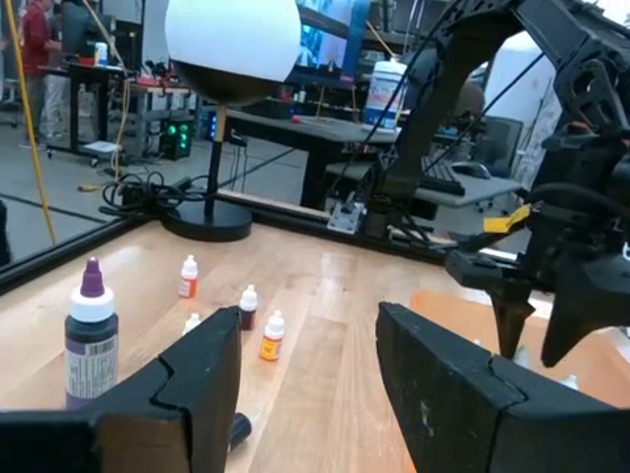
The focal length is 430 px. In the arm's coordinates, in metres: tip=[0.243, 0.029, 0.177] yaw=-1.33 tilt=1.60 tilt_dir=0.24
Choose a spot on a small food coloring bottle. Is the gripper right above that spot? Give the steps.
Small food coloring bottle: at (188, 287)
Going straight down, the gripper lands: below the image
Error right in the image ≈ -0.073 m
Error up in the image ≈ 0.349 m
Image right, in the arm's axes = (cos(yaw), sin(yaw)) = (cos(-1.33), sin(-1.33)) = (0.238, -0.971)
Image up, in the arm's axes = (-sin(yaw), cos(yaw)) = (0.971, 0.238)
Move = error right × image right + error up × image up = -0.073 × (0.238, -0.971) + 0.349 × (0.971, 0.238) = (0.322, 0.154) m
New position = tip + move = (0.243, 0.029) + (0.322, 0.154) = (0.565, 0.183) m
Length of the move = √(0.322² + 0.154²) = 0.357 m
Lined up (within 0.02 m)? 0.357 ≥ 0.02, so no
